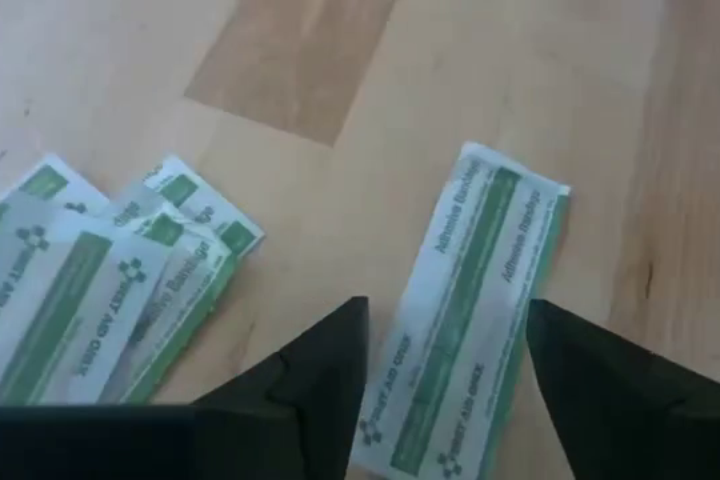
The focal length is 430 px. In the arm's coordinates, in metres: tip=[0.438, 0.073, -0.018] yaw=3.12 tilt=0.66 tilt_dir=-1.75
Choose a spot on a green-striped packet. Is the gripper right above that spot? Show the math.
Green-striped packet: at (439, 387)
Where the gripper would land: (451, 314)
Offset right in the picture ≈ -0.005 m
Offset up in the picture ≈ -0.017 m
Picture right, in the arm's axes = (cos(yaw), sin(yaw)) = (cos(3.12), sin(3.12)) = (-1.000, 0.022)
Picture up, in the arm's axes = (-sin(yaw), cos(yaw)) = (-0.022, -1.000)
Move = offset right × picture right + offset up × picture up = -0.005 × (-1.000, 0.022) + (-0.017) × (-0.022, -1.000) = (0.005, 0.017) m
New position = tip + move = (0.438, 0.073) + (0.005, 0.017) = (0.443, 0.090) m
Length of the move = √(0.005² + 0.017²) = 0.018 m
Lined up (within 0.02 m)? 0.018 < 0.02, so yes
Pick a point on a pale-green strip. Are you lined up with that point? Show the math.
Pale-green strip: at (59, 306)
Where the gripper would land: (451, 314)
Offset right in the picture ≈ -0.082 m
Offset up in the picture ≈ -0.002 m
Picture right, in the arm's axes = (cos(yaw), sin(yaw)) = (cos(3.12), sin(3.12)) = (-1.000, 0.022)
Picture up, in the arm's axes = (-sin(yaw), cos(yaw)) = (-0.022, -1.000)
Move = offset right × picture right + offset up × picture up = -0.082 × (-1.000, 0.022) + (-0.002) × (-0.022, -1.000) = (0.082, 0.000) m
New position = tip + move = (0.438, 0.073) + (0.082, 0.000) = (0.520, 0.073) m
Length of the move = √(0.082² + 0.000²) = 0.082 m
Lined up (within 0.02 m)? 0.082 ≥ 0.02, so no
